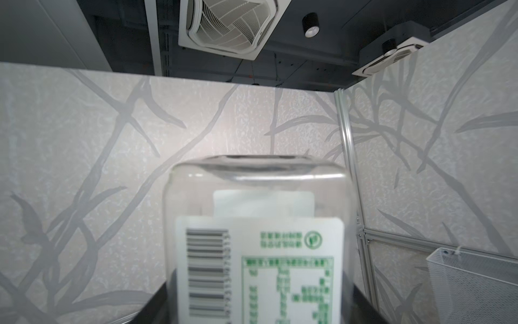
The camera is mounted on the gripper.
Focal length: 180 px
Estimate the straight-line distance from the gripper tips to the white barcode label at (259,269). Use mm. The Euclidean distance from the gripper fingertips to the white barcode label at (259,269) is 41 millimetres.
